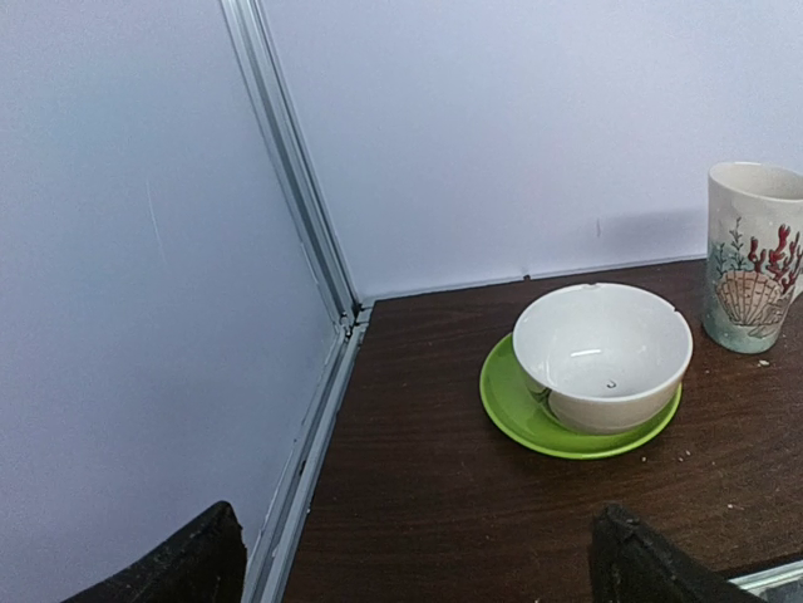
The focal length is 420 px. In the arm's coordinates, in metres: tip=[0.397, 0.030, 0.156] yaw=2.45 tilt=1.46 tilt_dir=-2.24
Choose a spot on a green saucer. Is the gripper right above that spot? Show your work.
Green saucer: pixel (508, 402)
Where the gripper would land: below the image
Gap right in the image ≈ 0.040 m
Gap up in the image ≈ 0.170 m
Image right, in the arm's axes = (cos(yaw), sin(yaw)) = (cos(2.45), sin(2.45)) = (-0.770, 0.638)
Image up, in the arm's axes = (-sin(yaw), cos(yaw)) = (-0.638, -0.770)
Move = gap right × image right + gap up × image up = 0.040 × (-0.770, 0.638) + 0.170 × (-0.638, -0.770) = (-0.139, -0.105) m
Goal = tip + move = (0.397, 0.030) + (-0.139, -0.105) = (0.258, -0.075) m
Length of the move = √((-0.139)² + (-0.105)²) = 0.174 m
Lined up (within 0.02 m)? 0.174 ≥ 0.02, so no
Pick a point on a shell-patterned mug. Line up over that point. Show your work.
Shell-patterned mug: pixel (754, 264)
Where the gripper would land: below the image
Gap right in the image ≈ 0.238 m
Gap up in the image ≈ 0.167 m
Image right, in the arm's axes = (cos(yaw), sin(yaw)) = (cos(2.45), sin(2.45)) = (-0.770, 0.638)
Image up, in the arm's axes = (-sin(yaw), cos(yaw)) = (-0.638, -0.770)
Move = gap right × image right + gap up × image up = 0.238 × (-0.770, 0.638) + 0.167 × (-0.638, -0.770) = (-0.290, 0.023) m
Goal = tip + move = (0.397, 0.030) + (-0.290, 0.023) = (0.107, 0.053) m
Length of the move = √((-0.290)² + 0.023²) = 0.291 m
Lined up already (within 0.02 m)? 0.291 ≥ 0.02, so no
